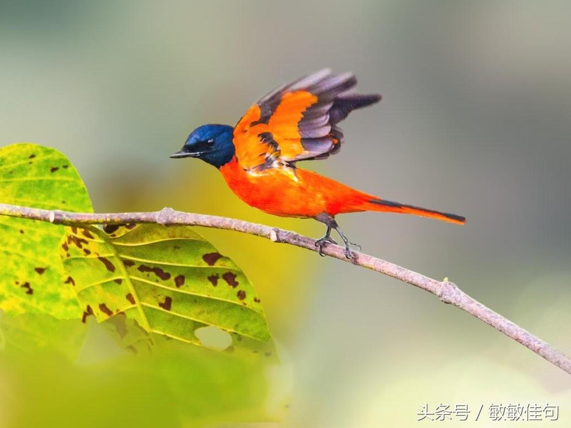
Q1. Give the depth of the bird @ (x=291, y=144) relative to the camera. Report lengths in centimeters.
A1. 52.6 centimeters

